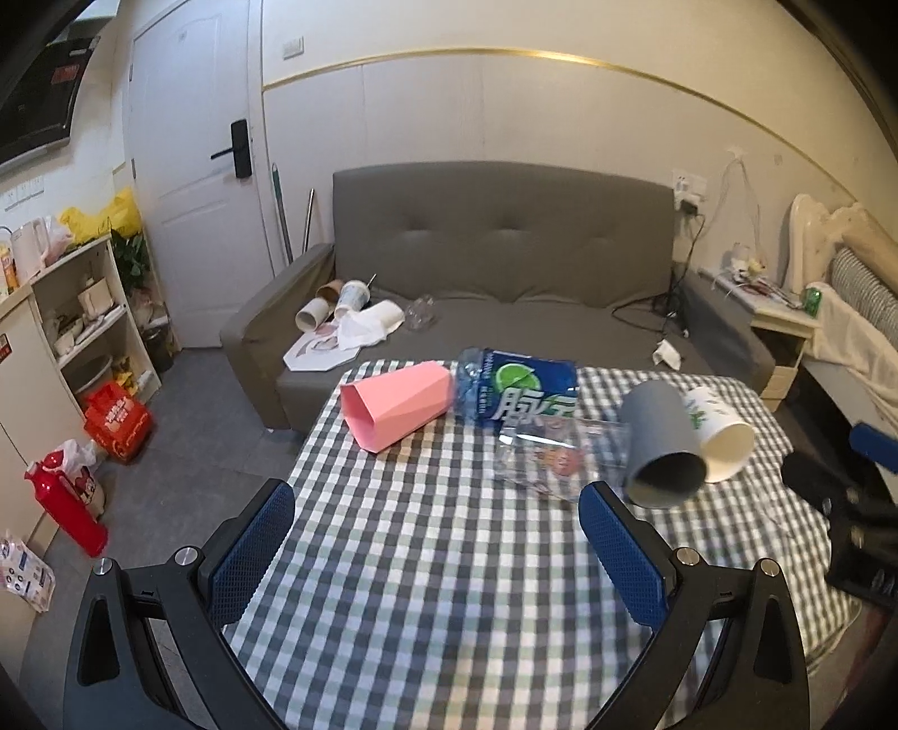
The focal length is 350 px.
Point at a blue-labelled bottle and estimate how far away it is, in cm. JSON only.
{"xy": [517, 390], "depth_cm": 28.2}
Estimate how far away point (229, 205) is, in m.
1.08
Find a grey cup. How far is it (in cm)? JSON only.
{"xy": [663, 444], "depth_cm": 20.9}
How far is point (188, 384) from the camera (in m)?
1.29
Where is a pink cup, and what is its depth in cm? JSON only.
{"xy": [396, 411], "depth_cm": 27.6}
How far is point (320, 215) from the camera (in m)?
1.09
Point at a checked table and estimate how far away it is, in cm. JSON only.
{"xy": [449, 590], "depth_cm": 19.8}
